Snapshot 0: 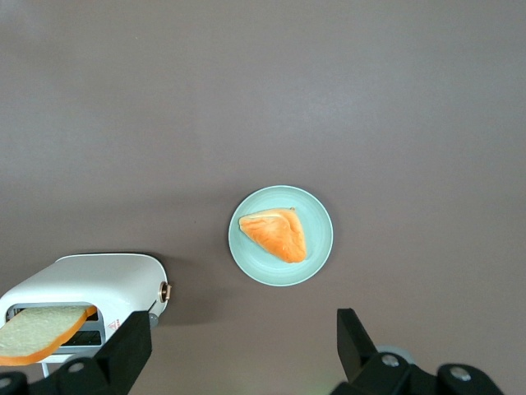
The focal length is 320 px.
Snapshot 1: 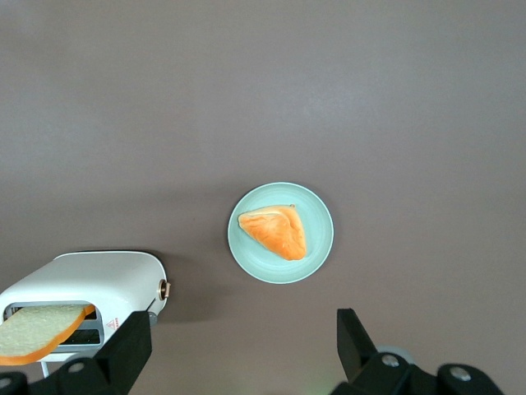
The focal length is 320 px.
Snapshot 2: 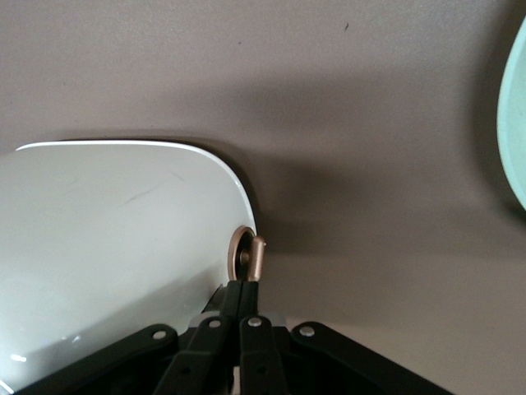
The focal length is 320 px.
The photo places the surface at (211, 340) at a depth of 0.102 m.
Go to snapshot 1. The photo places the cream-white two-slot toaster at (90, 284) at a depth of 0.486 m.
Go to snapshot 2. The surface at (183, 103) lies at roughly 0.212 m from the camera.
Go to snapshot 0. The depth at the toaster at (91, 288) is 0.486 m.
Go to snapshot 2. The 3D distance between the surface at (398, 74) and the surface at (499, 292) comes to 0.153 m.
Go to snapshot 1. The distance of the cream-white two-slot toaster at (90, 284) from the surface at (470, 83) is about 0.733 m.
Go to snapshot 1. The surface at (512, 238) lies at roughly 0.623 m from the camera.
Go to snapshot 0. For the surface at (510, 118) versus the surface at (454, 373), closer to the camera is the surface at (454, 373).
